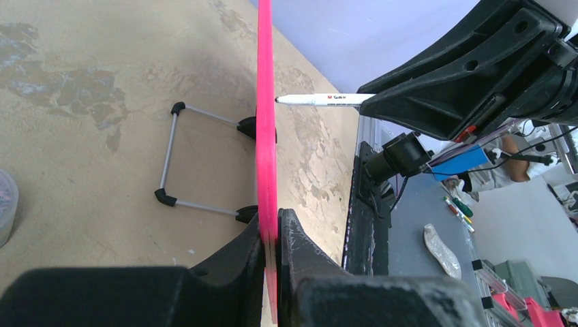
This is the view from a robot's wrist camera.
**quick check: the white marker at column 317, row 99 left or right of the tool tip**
That's right.

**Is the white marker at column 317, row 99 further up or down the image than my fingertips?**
The white marker at column 317, row 99 is further up in the image.

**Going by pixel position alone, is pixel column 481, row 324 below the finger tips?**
Yes.

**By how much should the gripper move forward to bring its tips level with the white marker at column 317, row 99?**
11.0 centimetres along the approach axis.

